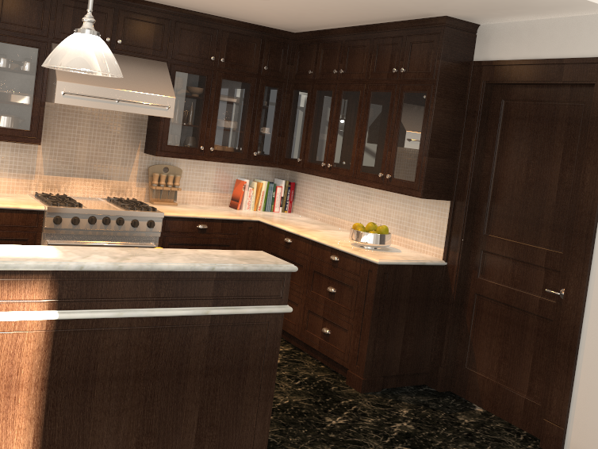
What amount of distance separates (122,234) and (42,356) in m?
2.88

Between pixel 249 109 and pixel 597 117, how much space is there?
311cm

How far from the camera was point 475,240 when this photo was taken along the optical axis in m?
4.92

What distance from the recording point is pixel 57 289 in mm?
2613

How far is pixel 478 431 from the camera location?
443cm

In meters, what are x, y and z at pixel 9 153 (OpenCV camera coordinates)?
(-2.30, -0.56, 5.52)

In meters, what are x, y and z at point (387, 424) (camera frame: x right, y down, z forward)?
(0.53, 1.20, 4.34)

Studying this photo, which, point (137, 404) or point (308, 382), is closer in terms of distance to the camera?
point (137, 404)

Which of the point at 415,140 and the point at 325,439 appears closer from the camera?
the point at 325,439

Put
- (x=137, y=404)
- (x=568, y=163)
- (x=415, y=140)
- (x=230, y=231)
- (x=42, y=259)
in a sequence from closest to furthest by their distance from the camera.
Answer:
(x=42, y=259)
(x=137, y=404)
(x=568, y=163)
(x=415, y=140)
(x=230, y=231)

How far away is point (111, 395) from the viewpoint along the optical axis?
9.20ft

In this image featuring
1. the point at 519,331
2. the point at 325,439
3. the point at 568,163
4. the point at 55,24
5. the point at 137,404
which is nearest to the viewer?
the point at 137,404

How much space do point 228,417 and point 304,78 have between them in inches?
148

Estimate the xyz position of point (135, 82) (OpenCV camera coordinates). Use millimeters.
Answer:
(-1286, -1110, 5416)

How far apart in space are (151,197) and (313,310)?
1834 mm

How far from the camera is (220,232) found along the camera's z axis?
595 centimetres

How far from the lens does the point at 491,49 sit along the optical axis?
473 cm

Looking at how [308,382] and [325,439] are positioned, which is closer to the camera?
[325,439]

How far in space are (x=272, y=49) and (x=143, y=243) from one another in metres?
2.11

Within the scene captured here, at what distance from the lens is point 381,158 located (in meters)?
5.23

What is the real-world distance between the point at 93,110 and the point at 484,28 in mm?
3198

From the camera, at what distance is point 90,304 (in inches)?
106

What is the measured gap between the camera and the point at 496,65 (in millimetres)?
4675
